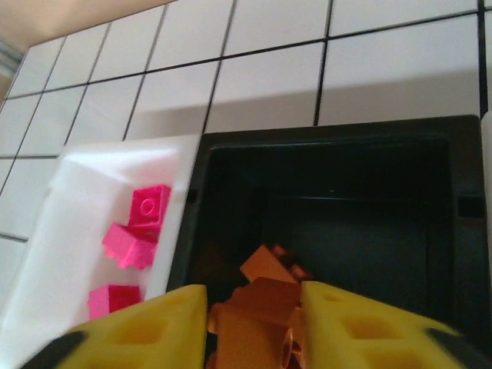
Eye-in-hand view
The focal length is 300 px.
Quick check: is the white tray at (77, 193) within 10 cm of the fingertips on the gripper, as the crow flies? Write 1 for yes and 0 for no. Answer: 0
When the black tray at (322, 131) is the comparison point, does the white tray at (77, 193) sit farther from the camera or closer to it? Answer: farther
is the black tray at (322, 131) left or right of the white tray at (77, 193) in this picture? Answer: right
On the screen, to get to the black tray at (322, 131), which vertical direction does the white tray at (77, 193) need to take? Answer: up
